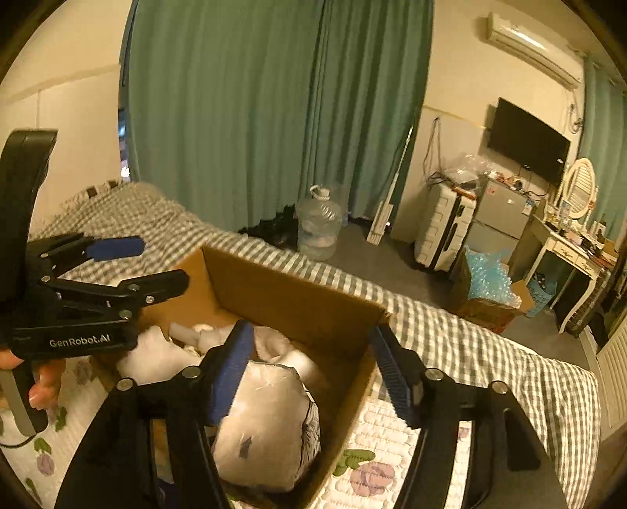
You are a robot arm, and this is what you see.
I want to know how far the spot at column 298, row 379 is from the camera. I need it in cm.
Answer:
Approximately 14.0 centimeters.
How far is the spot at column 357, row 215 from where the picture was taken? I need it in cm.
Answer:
The camera is 214.6 centimeters from the spot at column 357, row 215.
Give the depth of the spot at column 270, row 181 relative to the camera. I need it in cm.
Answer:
It's roughly 174.9 centimeters from the lens.
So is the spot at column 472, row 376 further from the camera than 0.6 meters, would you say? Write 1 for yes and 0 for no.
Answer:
0
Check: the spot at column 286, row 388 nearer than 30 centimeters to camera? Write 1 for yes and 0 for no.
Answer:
1
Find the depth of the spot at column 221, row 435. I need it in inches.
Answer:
Around 4.1 inches.
